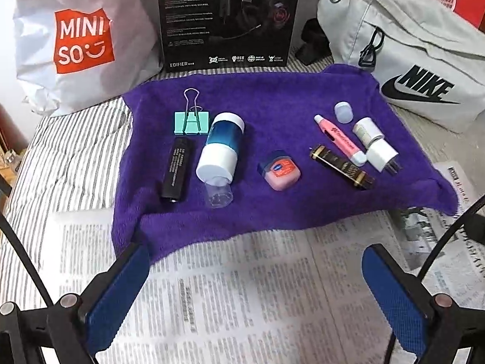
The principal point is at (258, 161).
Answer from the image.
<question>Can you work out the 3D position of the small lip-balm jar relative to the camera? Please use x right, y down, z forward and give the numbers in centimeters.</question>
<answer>(2.3, -0.3, 25.2)</answer>
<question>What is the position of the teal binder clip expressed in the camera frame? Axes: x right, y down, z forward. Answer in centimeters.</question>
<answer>(-7.6, -5.9, 29.5)</answer>
